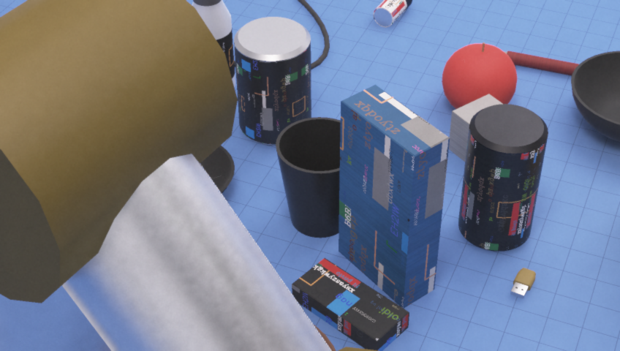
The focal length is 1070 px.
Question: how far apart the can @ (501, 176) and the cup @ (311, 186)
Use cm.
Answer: about 16.3cm

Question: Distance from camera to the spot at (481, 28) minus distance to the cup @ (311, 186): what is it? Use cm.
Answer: about 30.9cm

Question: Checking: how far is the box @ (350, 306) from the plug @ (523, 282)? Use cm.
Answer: about 15.5cm

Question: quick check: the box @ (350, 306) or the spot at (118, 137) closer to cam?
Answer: the spot at (118, 137)

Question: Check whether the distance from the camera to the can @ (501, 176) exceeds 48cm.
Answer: yes

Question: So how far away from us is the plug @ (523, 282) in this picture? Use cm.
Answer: about 92.1cm

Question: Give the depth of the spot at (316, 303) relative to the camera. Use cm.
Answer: about 89.3cm

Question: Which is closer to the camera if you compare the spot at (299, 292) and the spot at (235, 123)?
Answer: the spot at (299, 292)

